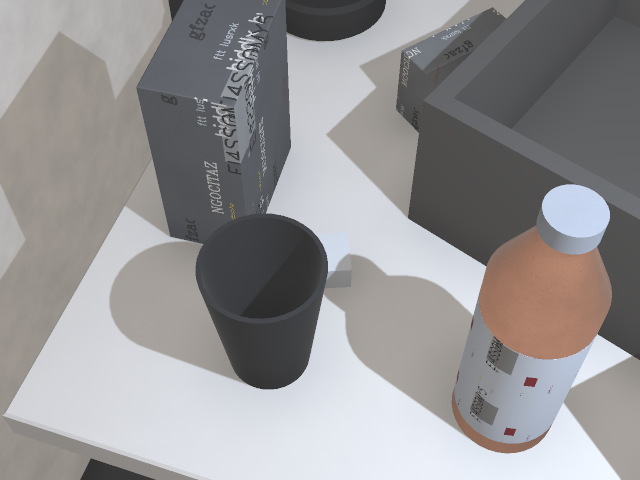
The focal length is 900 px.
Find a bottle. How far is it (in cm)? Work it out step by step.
Location: (534, 323)
Edge pixels: (480, 290), (591, 345)
Size in pixels = √((591 − 480)² + (345 − 290)²) = 124 px
True size ≈ 6.2 cm
Distance = focal length × true size ÷ size in pixels = 900 × 6.2 ÷ 124 = 45.0 cm
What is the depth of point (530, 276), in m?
0.424
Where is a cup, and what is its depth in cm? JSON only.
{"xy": [263, 286], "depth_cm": 57.1}
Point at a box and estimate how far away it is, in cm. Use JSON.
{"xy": [218, 112], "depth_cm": 52.0}
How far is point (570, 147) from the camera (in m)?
0.687
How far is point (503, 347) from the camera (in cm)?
45.7
